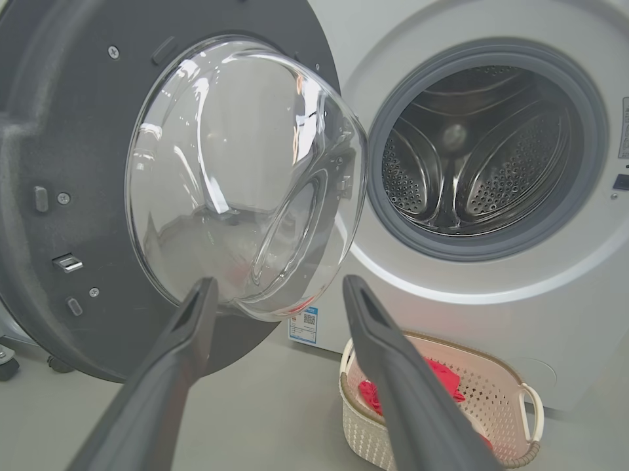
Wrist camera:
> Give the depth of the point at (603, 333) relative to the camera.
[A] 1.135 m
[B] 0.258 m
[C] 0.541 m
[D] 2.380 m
C
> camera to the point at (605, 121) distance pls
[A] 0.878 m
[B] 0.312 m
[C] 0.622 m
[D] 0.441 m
D
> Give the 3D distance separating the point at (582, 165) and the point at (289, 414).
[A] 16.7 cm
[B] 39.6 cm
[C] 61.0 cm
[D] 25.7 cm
C
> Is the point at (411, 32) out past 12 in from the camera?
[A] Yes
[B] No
A
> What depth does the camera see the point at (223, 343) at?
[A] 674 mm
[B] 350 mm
B
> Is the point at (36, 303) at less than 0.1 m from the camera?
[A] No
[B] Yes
A
